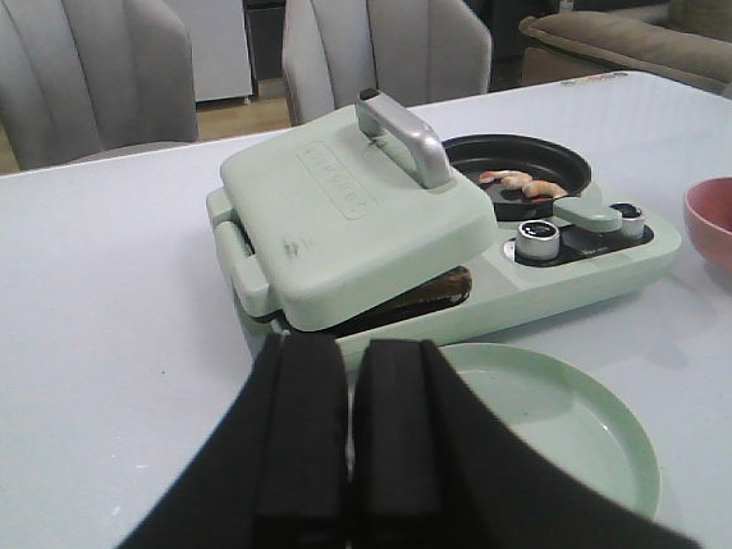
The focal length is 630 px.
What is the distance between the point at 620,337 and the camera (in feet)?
1.684

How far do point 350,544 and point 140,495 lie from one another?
355 millimetres

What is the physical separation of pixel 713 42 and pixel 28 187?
149.2 centimetres

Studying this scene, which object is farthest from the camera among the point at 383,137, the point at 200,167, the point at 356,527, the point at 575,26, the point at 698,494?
the point at 575,26

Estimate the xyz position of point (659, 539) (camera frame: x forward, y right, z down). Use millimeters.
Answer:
(64, 28, 26)

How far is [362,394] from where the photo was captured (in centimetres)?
10.5

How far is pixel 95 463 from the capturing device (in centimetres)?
42.0

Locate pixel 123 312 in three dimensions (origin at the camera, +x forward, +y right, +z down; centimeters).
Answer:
(55.7, -21.4, 3.4)

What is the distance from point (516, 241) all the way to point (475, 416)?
0.434m

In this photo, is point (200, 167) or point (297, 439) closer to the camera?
point (297, 439)

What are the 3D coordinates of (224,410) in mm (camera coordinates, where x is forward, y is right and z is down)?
(457, -101, 97)

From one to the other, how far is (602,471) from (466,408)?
1.141 ft

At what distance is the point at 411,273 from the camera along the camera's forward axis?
420 millimetres

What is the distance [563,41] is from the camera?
69.35 inches

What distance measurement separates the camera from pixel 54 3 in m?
1.487

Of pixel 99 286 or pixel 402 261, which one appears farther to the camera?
pixel 99 286

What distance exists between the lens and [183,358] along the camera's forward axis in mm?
503

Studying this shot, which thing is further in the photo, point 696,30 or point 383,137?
point 696,30

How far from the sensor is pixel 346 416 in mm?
94

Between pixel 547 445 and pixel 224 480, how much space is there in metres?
0.376

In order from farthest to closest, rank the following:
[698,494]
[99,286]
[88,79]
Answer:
[88,79]
[99,286]
[698,494]

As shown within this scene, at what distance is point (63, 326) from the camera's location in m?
0.541

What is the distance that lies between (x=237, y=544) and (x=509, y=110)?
97.2 centimetres
